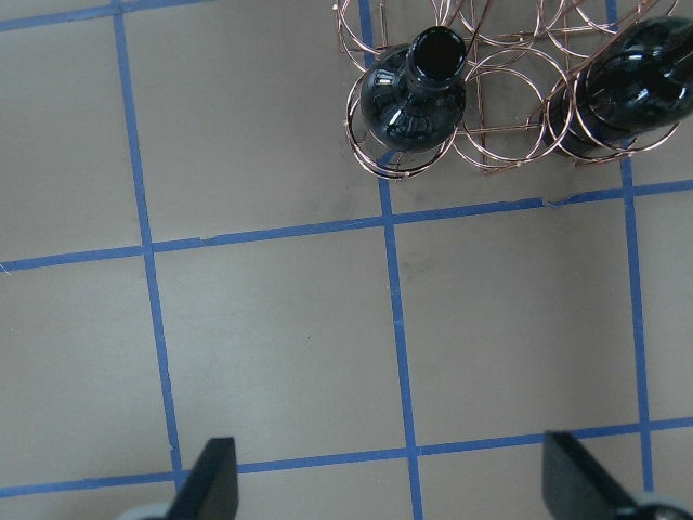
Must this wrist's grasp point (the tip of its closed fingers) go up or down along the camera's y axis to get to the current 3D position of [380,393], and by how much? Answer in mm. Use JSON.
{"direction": "down", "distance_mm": 79}

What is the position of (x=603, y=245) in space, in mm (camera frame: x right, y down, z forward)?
(253, -15, 500)

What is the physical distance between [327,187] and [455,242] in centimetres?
13.8

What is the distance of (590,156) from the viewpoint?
18.93 inches

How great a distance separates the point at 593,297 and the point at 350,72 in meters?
0.329

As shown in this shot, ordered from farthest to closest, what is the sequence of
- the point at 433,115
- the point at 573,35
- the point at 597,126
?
the point at 573,35 → the point at 597,126 → the point at 433,115

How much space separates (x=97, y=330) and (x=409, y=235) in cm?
33.4

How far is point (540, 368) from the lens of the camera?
510 mm

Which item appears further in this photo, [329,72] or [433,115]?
[329,72]

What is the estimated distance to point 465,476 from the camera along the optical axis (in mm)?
520

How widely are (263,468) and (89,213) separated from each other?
0.316 meters

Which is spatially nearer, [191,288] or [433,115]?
[433,115]

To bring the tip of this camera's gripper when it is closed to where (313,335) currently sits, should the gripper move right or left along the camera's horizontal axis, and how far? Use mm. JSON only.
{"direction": "left", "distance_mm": 48}

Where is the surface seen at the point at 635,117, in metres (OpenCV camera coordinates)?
(0.192, -0.095, 0.336)

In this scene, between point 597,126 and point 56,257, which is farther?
point 56,257

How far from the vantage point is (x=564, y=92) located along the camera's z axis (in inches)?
16.37

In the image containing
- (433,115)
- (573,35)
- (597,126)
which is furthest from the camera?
(573,35)

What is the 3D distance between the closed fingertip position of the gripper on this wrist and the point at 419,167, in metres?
0.334

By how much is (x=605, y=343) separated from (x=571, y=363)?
1.56 inches

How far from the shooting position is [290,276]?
20.04 inches

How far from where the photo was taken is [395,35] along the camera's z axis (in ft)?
1.604

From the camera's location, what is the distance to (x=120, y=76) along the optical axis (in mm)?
498

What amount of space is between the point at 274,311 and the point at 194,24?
294mm

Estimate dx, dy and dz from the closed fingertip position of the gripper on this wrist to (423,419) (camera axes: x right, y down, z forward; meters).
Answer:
(0.065, 0.106, 0.356)

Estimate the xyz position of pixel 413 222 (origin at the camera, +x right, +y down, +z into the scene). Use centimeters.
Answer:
(6.4, -3.7, 50.2)

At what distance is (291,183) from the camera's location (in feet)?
1.647

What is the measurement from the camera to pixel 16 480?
0.532m
